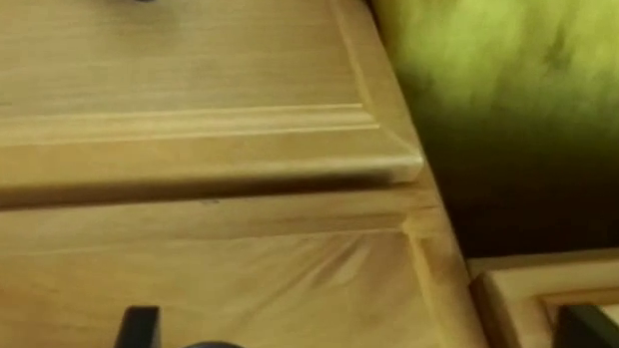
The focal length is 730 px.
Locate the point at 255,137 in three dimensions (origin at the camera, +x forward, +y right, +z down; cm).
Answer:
(23.9, -1.8, -1.2)

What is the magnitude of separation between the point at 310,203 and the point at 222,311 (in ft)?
0.17

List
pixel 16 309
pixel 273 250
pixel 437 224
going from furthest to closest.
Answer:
pixel 437 224 > pixel 273 250 > pixel 16 309

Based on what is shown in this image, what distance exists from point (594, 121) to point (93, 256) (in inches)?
8.86

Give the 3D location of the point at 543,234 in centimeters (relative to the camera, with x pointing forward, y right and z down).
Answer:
(40.6, 12.3, 3.3)

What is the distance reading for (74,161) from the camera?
220 mm

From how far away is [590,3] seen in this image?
0.903 feet

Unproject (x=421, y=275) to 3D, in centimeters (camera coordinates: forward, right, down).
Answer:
(22.0, 3.3, 3.0)

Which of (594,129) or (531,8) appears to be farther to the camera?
(594,129)

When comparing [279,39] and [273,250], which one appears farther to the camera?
[279,39]

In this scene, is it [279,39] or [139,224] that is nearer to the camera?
[139,224]

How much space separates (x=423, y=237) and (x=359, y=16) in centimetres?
9.6

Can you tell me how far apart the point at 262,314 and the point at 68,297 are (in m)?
0.05

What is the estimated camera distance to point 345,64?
26.3 cm

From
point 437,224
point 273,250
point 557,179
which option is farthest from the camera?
point 557,179

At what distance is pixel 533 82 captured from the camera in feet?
1.02

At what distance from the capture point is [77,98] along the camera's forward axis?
0.23m

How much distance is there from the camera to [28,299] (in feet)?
0.61

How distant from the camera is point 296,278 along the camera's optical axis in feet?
0.68

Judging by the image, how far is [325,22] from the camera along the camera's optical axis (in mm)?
273

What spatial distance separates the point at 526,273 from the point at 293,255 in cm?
7.0

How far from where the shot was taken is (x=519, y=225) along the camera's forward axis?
0.40m

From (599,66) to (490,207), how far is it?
0.11 m
